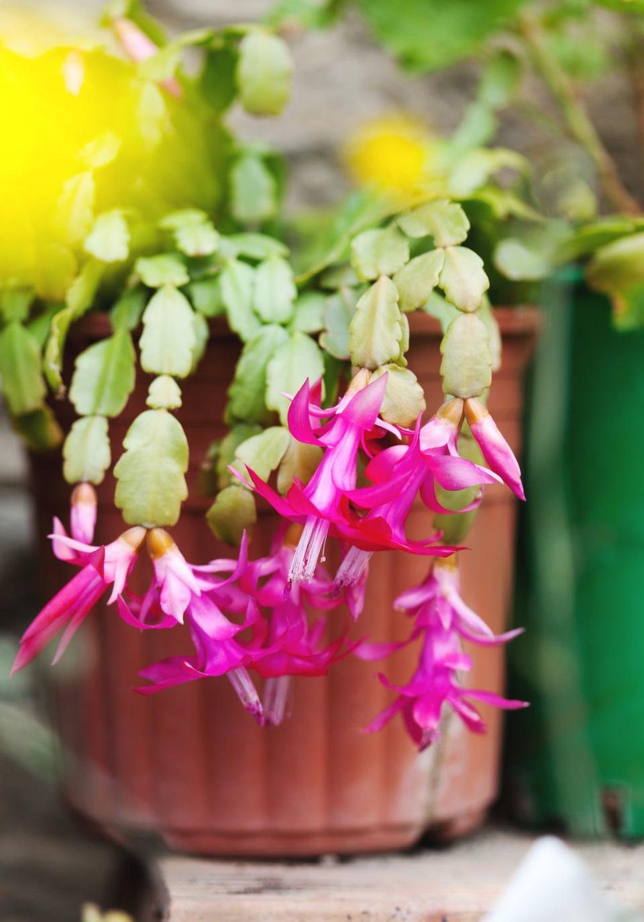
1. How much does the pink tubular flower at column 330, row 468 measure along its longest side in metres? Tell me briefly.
About 0.061 m, I think.
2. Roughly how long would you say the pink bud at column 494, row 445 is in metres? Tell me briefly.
Around 0.031 m, longest side.
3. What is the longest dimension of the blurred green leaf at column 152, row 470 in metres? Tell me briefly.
Best guess, 0.035 m.
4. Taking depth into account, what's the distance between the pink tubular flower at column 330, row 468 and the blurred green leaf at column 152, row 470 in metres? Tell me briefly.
It comes to 0.058 m.
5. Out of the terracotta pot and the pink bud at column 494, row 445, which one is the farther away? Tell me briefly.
That would be the terracotta pot.
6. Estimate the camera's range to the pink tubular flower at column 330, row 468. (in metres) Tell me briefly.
Around 0.332 m.
